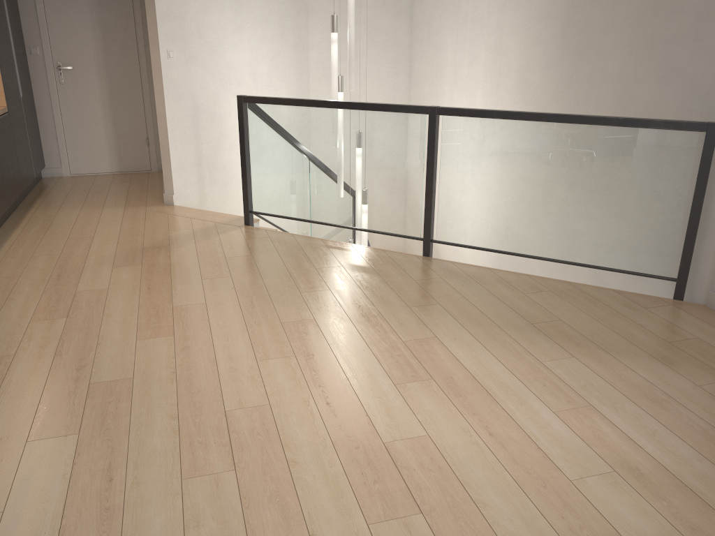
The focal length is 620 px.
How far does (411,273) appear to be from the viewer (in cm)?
395

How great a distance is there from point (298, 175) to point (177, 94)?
156cm

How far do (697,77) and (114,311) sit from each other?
3.45 meters

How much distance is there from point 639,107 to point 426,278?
1.70 metres

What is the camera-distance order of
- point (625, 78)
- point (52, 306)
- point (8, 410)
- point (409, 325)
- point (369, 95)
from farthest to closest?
point (369, 95) → point (625, 78) → point (52, 306) → point (409, 325) → point (8, 410)

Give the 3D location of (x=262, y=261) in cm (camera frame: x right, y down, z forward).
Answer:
(-63, -4, 414)

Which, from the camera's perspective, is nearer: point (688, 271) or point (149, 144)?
point (688, 271)

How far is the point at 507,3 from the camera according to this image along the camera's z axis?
17.0 ft

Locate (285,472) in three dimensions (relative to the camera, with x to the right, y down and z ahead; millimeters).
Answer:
(-249, 702, 2129)

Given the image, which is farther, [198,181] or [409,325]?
[198,181]

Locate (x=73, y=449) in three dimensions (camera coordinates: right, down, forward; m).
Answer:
(-1.03, 0.66, 2.24)

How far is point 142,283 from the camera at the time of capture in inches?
148

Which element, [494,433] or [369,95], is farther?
[369,95]

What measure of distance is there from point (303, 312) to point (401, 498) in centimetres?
152

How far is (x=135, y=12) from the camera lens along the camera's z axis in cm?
631

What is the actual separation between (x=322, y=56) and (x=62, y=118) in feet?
9.40

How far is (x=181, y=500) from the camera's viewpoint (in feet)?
6.55

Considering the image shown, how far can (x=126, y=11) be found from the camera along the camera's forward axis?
6.29 metres

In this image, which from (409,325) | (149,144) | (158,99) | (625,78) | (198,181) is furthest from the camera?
(149,144)

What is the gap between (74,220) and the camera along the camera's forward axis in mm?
5046

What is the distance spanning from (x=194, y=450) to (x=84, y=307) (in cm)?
156

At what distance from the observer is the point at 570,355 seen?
2.93 meters

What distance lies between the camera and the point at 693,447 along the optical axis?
2.27m
